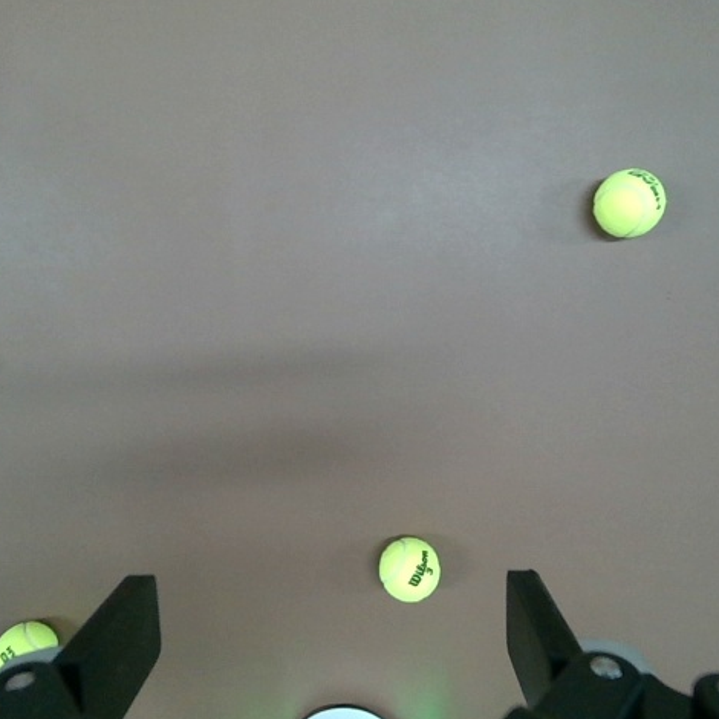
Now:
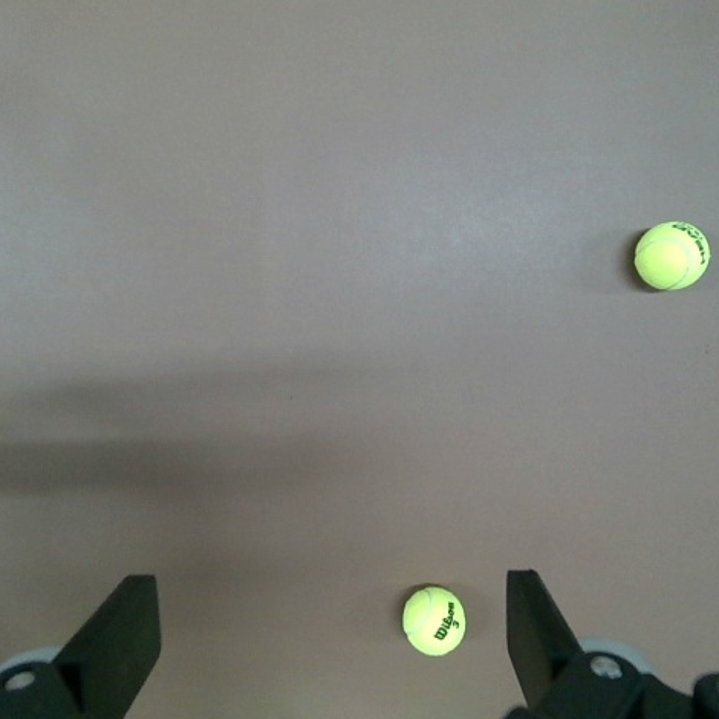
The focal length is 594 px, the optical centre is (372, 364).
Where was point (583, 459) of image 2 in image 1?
[550, 408]
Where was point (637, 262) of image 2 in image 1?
[595, 211]
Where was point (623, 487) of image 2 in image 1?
[589, 434]
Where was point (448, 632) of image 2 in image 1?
[422, 579]
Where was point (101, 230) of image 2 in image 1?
[67, 196]
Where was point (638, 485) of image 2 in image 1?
[604, 432]
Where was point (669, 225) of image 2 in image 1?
[625, 173]
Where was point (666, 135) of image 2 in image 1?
[622, 83]
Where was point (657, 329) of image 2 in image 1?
[618, 278]
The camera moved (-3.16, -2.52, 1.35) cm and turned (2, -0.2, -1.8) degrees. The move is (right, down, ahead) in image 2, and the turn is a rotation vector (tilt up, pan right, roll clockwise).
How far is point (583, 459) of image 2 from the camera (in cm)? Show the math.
Same point in image 1: (550, 408)
Lens distortion: small
With the camera's turn undone = (550, 408) rotated by (-2, 0.2, 1.8) degrees = (551, 435)
Parallax in x = 551 − 583 = -32 px
Pixels from centre = 551 − 372 = 179 px
Depth = (focal length × move right − pixels from centre × move ahead) ÷ parallax = (594 × (-3.16) − 179 × 1.35) ÷ (-32) = (-1877.04 − 241.65) ÷ (-32) = -2118.69 ÷ (-32) = 66.2 cm
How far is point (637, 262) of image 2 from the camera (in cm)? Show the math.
Same point in image 1: (595, 211)
Lens distortion: small
With the camera's turn undone = (595, 211) rotated by (-2, 0.2, 1.8) degrees = (600, 240)
Parallax in x = 600 − 637 = -37 px
Pixels from centre = 600 − 372 = 228 px
Depth = (focal length × move right − pixels from centre × move ahead) ÷ parallax = (594 × (-3.16) − 228 × 1.35) ÷ (-37) = (-1877.04 − 307.8) ÷ (-37) = -2184.84 ÷ (-37) = 59.0 cm
